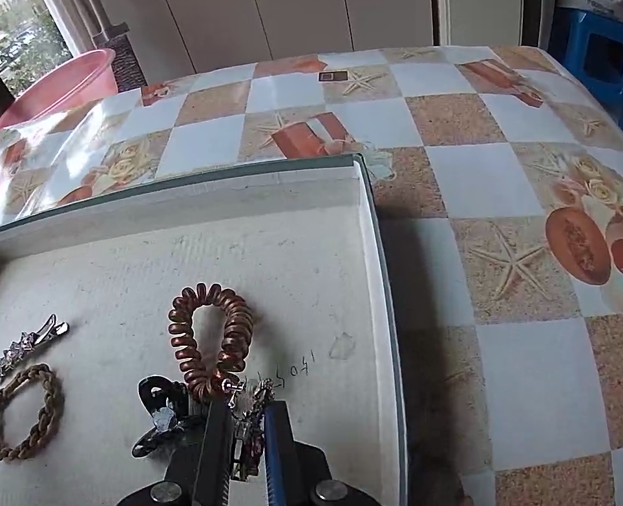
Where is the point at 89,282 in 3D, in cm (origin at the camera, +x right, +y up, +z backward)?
(-13.4, -1.5, -21.4)

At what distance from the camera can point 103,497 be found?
0.131 m

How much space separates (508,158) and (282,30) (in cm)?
124.4

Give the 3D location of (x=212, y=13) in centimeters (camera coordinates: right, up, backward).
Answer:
(-29.6, 84.4, -116.7)

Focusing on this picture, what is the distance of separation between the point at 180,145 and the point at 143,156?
0.109 ft

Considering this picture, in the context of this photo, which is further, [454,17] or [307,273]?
[454,17]

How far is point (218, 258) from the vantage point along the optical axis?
211 millimetres

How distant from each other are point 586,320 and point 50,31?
169.4cm

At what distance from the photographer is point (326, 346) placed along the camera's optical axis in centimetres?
17.1

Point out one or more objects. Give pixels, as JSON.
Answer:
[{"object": "copper spiral hair tie", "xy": [212, 329]}, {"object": "blue stool", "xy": [594, 52]}]

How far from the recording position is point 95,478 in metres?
0.137

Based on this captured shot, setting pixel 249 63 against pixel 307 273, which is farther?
pixel 249 63

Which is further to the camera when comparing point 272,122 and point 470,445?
point 272,122

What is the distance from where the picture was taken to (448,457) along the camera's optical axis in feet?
0.448

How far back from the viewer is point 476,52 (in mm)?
358

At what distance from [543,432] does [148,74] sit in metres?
1.579

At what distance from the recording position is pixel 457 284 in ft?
0.611

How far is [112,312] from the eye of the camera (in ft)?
0.644
